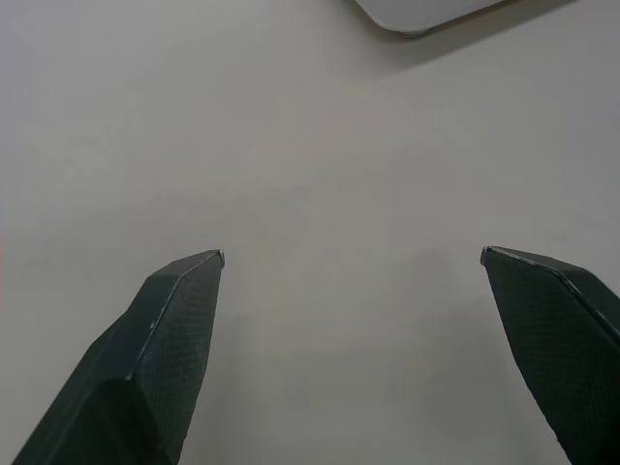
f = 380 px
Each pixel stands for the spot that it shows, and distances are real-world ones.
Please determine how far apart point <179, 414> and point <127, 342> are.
approximately 1.8 centimeters
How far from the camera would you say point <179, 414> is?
approximately 6.7 centimeters
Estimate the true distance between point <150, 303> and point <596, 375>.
approximately 7.5 centimeters
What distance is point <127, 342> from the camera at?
approximately 6.0 centimeters
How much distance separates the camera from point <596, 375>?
approximately 6.1 centimeters
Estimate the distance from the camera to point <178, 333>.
approximately 6.9 centimeters
